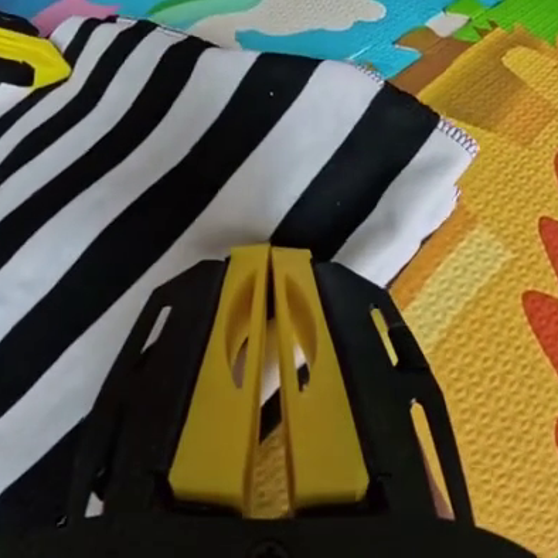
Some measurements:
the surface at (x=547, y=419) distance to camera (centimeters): 17.9
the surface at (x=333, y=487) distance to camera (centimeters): 6.2
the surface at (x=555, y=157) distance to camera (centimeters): 24.1
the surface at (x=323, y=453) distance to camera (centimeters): 6.7
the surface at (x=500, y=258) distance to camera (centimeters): 21.8
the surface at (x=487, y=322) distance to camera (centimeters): 20.5
